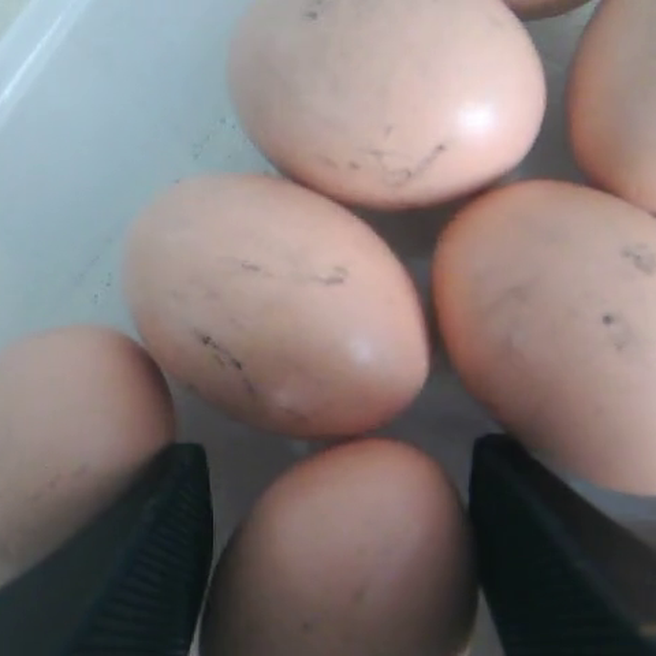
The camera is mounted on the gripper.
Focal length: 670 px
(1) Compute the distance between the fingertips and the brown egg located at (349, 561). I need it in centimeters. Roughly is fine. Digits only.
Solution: 3
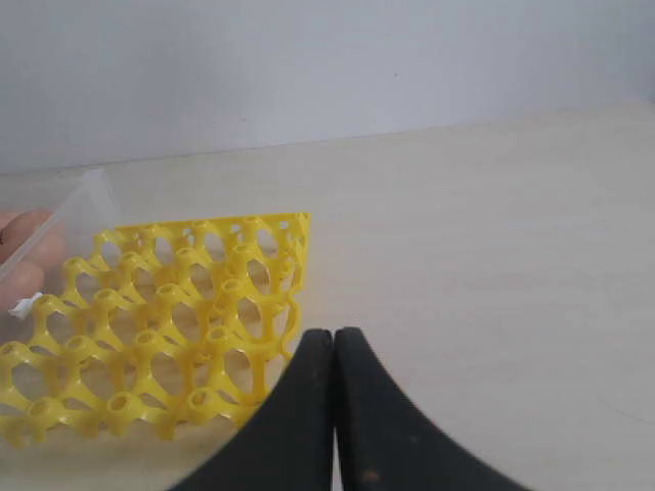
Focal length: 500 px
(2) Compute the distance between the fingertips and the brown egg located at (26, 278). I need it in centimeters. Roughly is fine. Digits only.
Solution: 38
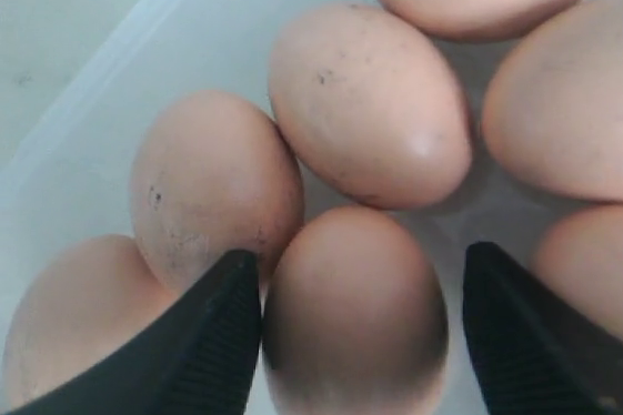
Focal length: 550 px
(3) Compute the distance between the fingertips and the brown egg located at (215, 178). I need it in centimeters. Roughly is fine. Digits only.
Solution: 4
